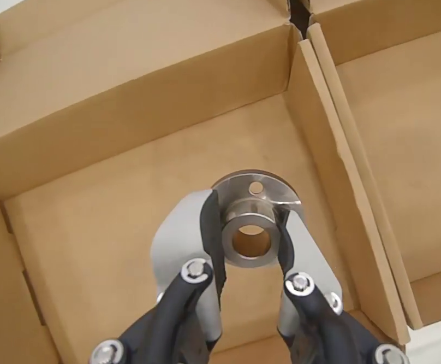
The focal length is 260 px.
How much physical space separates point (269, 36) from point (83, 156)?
0.183m

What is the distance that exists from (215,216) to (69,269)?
0.679 ft

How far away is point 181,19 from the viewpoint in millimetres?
208

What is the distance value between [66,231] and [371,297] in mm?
273

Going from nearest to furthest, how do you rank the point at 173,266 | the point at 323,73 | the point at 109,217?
the point at 173,266
the point at 323,73
the point at 109,217

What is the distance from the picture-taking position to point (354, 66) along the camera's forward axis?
9.04 inches

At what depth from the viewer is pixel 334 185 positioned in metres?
0.188

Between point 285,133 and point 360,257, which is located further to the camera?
point 285,133

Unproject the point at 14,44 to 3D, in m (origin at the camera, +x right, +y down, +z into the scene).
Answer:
(-0.256, -0.169, 0.353)

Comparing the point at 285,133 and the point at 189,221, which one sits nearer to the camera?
the point at 189,221

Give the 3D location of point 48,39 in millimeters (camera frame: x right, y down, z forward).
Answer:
(-175, -145, 291)

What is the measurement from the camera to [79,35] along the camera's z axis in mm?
259

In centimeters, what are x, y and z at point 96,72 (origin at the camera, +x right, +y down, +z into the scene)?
(-9.0, -8.0, 20.8)

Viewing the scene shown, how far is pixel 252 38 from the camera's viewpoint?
0.595 ft

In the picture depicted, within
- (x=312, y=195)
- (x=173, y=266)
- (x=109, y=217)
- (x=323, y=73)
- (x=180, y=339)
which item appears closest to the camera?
(x=180, y=339)

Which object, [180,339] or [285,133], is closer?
[180,339]

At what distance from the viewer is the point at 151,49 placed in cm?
20.1

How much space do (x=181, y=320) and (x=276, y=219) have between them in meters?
0.064

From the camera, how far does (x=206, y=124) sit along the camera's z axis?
0.245 metres

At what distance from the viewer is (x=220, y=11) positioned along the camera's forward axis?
0.200m

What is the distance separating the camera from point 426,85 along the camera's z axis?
0.218 meters

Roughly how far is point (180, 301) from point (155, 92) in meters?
0.166

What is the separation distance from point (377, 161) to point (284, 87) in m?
0.104
